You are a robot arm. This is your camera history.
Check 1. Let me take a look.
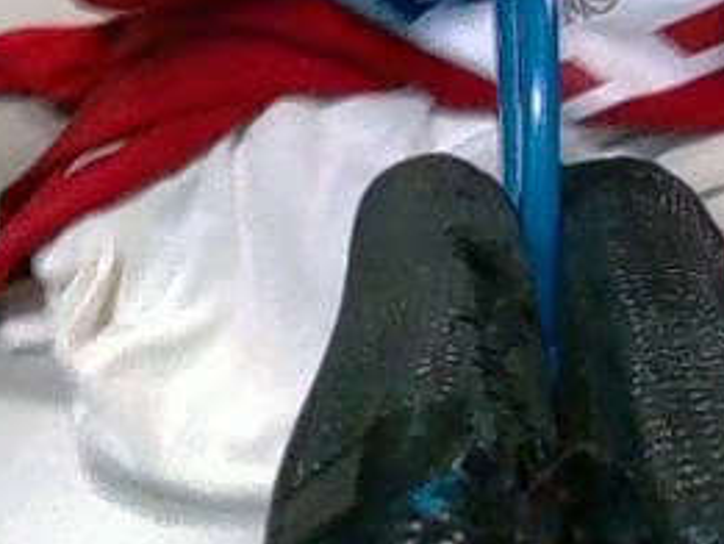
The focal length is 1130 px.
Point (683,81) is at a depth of 27 cm.
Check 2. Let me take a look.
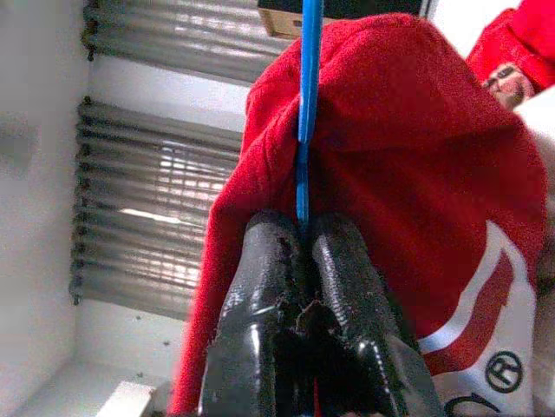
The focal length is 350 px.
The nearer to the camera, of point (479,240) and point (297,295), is point (297,295).
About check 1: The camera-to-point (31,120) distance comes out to 43 cm.
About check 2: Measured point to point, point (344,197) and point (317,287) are 4 cm apart.
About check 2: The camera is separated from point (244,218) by 9 cm.
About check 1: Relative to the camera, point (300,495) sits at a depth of 6 cm.
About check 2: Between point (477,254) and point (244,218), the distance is 8 cm.
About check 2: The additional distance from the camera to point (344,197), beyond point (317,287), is 4 cm.
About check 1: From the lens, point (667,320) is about 7 cm away.
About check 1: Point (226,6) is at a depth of 33 cm.
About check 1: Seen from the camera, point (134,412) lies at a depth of 27 cm.
